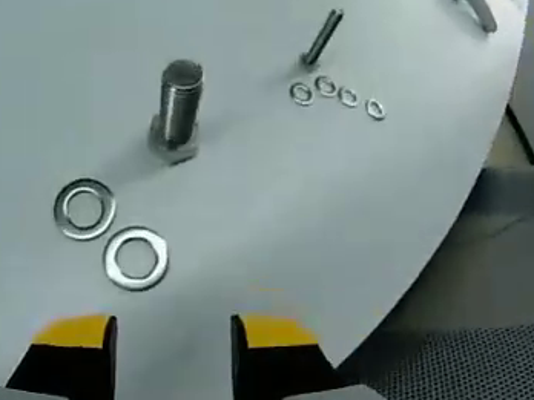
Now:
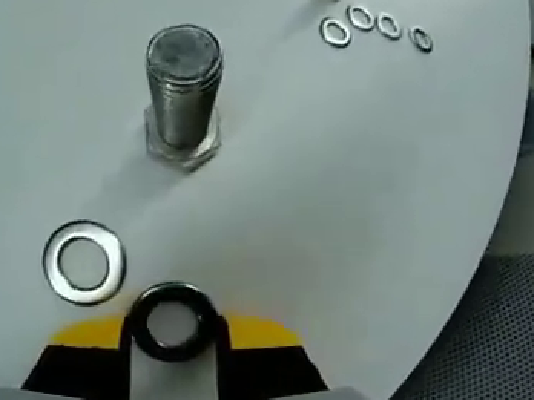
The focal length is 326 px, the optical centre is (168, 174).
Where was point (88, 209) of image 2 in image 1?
[95, 172]
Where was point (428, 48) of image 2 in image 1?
[381, 118]
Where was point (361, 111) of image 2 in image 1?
[309, 151]
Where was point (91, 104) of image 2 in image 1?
[116, 106]
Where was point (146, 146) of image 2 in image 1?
[148, 141]
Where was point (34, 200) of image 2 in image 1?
[60, 159]
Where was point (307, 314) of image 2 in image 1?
[240, 287]
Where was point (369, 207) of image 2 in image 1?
[302, 219]
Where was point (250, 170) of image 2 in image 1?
[216, 173]
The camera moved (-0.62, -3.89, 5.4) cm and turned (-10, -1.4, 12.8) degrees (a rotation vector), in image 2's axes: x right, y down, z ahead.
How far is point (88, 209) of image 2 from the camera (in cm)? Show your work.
Match in image 1: (95, 172)
Lens distortion: small
Corrected for the turn = (95, 172) rotated by (10, 1.4, -12.8) degrees = (97, 131)
Shift in y = 131 - 209 = -78 px
Pixels from centre = 131 - 174 = -43 px
Depth = (focal length * move down - pixels from centre * move ahead) / shift = (326 * (-3.89) - (-43) * 5.4) / (-78) = (-1268.14 - (-232.2)) / (-78) = -1035.94 / (-78) = 13.3 cm
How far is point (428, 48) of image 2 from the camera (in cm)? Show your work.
Match in image 1: (381, 118)
Lens distortion: too large to triangulate
Depth: about 14.4 cm
